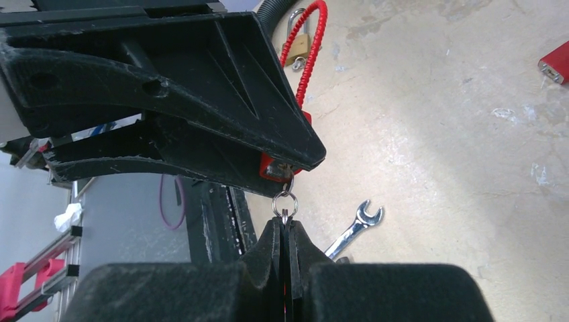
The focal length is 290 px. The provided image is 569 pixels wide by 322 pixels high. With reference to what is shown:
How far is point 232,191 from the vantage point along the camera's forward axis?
532 mm

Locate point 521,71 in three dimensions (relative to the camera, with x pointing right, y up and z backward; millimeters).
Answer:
(269, 109, -335)

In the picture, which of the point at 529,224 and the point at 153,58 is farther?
the point at 529,224

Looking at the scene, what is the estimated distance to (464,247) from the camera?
1.023ft

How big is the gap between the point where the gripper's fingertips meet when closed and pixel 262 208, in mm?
340

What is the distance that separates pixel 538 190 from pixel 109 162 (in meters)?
0.375

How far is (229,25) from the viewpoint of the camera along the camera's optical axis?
0.137 metres

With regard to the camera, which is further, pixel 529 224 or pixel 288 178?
pixel 529 224

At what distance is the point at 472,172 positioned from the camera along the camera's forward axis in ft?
1.085

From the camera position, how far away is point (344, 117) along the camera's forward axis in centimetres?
44.9

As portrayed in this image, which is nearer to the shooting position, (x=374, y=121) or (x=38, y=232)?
(x=374, y=121)

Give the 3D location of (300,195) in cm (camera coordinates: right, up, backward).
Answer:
(1.6, -4.7, -44.9)

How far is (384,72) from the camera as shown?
1.429 feet

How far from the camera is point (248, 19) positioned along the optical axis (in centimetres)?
14.2

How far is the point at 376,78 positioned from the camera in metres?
0.440

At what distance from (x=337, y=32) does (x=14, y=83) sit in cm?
50.3

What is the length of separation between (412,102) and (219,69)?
1.087 ft

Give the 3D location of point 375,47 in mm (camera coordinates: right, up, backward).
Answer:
(135, 186, -458)

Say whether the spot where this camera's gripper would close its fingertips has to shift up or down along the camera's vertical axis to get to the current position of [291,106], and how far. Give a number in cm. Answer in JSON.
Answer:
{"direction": "up", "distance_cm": 5.5}

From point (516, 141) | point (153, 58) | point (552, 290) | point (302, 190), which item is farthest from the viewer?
point (302, 190)

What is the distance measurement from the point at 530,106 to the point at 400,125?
5.47 inches

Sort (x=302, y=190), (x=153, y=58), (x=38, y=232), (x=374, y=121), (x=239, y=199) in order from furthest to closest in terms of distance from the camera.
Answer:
(x=38, y=232) > (x=239, y=199) > (x=302, y=190) > (x=374, y=121) > (x=153, y=58)

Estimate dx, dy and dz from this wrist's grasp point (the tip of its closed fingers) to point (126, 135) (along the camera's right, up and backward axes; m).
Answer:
(-0.084, 0.041, -0.004)

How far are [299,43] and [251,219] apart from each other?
0.331 meters

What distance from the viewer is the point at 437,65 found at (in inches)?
15.47

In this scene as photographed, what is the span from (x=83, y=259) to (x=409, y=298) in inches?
36.32

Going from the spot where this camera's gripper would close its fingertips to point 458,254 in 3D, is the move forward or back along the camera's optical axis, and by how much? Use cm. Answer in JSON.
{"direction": "forward", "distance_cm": 16.5}
